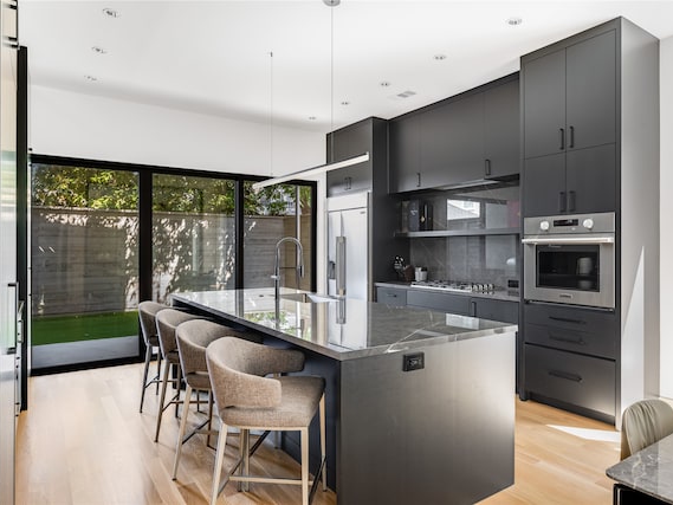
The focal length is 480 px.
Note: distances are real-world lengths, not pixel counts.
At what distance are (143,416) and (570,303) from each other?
337 cm

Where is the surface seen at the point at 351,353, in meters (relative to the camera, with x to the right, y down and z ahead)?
(0.06, 0.41, 1.97)

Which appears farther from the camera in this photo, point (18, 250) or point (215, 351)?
point (18, 250)

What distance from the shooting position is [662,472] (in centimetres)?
113

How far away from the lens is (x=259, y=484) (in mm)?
2614

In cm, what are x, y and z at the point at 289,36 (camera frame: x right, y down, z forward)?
(-37, -168, 374)

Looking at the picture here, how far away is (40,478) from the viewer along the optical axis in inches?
105

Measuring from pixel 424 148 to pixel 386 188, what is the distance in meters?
0.75

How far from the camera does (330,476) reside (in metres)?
2.50

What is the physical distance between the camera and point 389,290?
223 inches

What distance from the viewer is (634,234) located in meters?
3.52

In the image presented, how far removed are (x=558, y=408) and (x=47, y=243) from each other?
514 cm

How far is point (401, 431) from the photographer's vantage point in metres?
2.15

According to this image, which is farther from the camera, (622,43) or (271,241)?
(271,241)

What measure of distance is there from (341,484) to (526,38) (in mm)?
3475

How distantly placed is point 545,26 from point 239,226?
4.06m

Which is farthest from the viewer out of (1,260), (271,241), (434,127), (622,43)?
(271,241)

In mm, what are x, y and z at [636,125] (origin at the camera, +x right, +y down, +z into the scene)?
(2212, -932, 3533)

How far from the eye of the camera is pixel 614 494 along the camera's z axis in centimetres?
118

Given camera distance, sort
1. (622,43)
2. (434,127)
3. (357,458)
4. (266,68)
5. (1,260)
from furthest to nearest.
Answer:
1. (434,127)
2. (266,68)
3. (622,43)
4. (357,458)
5. (1,260)

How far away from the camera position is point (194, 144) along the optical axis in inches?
230

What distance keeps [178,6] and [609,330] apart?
12.4 ft

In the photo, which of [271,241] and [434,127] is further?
[271,241]
